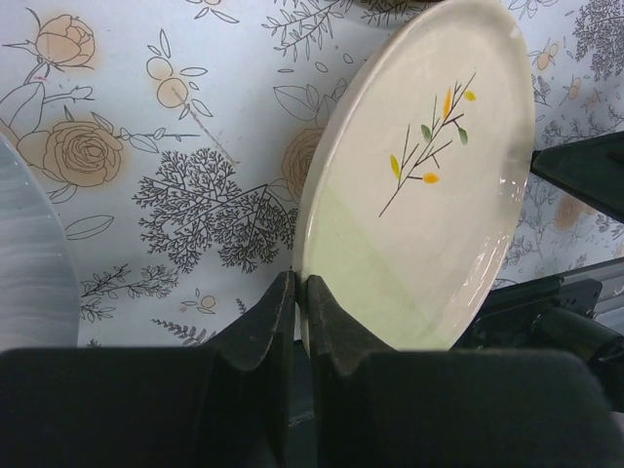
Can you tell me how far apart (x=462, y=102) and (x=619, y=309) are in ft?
1.427

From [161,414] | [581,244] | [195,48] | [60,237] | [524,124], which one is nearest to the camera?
[161,414]

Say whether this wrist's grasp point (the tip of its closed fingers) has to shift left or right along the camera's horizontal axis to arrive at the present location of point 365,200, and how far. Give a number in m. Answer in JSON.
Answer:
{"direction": "right", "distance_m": 0.028}

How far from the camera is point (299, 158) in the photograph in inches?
7.65

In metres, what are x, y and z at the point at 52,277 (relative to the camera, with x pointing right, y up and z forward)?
(-0.084, -0.013, 0.126)

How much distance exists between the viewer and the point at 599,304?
43.4cm

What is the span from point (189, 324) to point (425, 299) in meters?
0.140

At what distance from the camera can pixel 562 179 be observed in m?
0.228

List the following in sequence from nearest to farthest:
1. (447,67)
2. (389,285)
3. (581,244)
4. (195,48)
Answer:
(195,48), (447,67), (389,285), (581,244)

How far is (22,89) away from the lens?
0.134 m

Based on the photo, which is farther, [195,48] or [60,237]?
[195,48]

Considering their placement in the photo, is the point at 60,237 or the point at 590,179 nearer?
the point at 60,237

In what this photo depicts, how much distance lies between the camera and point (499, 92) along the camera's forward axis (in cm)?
21.3

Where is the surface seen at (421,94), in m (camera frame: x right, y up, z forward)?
(0.052, 0.064, 0.170)

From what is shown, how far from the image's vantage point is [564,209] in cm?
32.7

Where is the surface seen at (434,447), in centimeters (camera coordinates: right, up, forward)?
(1.0, -1.6, 2.9)

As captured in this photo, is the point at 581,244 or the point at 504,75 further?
the point at 581,244

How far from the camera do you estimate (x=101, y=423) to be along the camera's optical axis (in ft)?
0.098

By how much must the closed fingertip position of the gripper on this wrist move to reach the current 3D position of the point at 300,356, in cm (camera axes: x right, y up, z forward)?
(-0.1, -5.6, 9.0)

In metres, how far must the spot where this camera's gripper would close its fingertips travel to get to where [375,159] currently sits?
0.061

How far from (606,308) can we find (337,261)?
1.478 ft

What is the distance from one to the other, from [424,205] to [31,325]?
17.9cm

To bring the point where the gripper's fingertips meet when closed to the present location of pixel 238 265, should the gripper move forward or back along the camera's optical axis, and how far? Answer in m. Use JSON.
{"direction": "forward", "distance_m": 0.050}

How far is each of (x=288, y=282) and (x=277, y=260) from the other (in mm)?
78

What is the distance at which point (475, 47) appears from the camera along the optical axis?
0.186 metres

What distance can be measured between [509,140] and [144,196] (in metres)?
0.217

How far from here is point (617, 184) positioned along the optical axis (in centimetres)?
21.6
